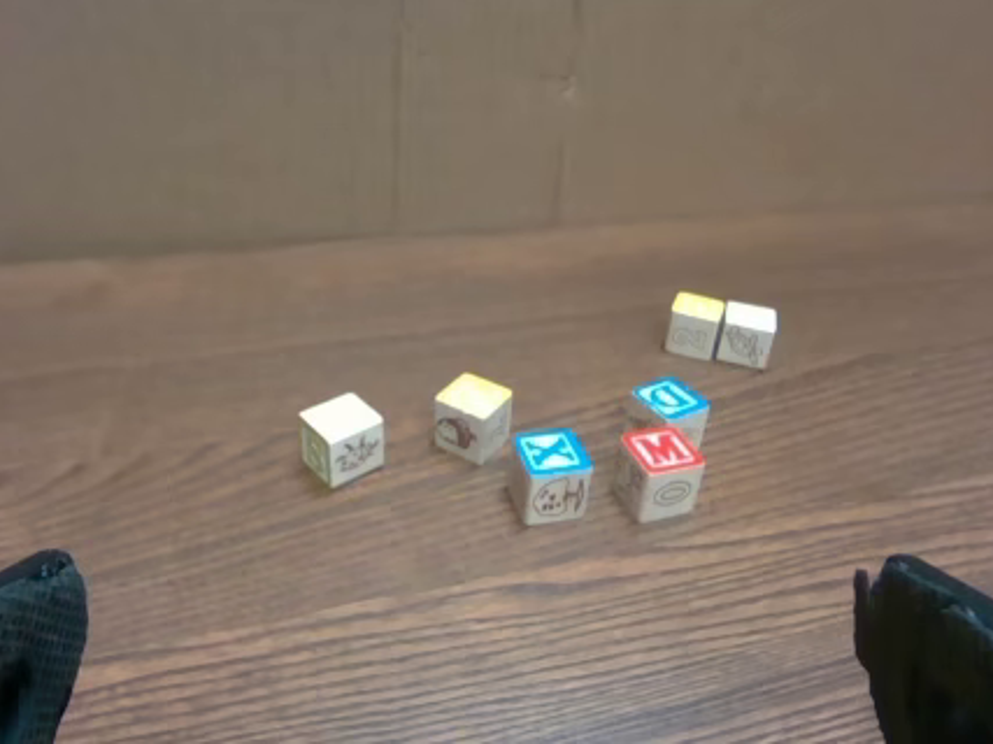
Query: The pale wooden block @ (338, 421) — how wide is it in reality (centimeters)? Just the number.
Result: 4.4
Query: How far does the pale wooden block @ (338, 421) lie from the point of view of this shot (centimeters)? Just the number.
Result: 36.1
